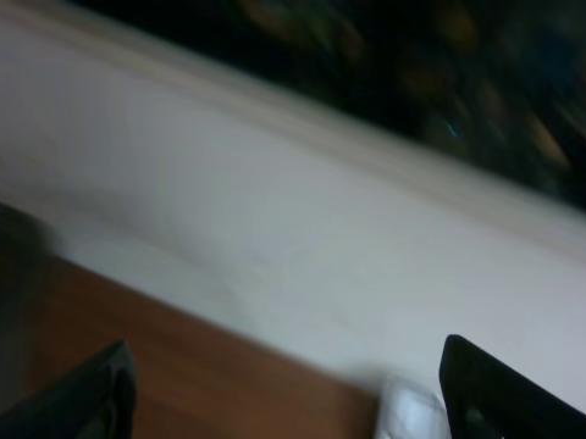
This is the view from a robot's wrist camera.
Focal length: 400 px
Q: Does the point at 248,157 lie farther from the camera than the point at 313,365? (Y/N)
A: N
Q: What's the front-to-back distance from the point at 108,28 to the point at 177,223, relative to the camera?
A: 106 mm
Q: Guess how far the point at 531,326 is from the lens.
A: 529 mm
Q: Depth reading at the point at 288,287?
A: 588 mm
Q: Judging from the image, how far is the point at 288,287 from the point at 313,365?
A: 158 mm
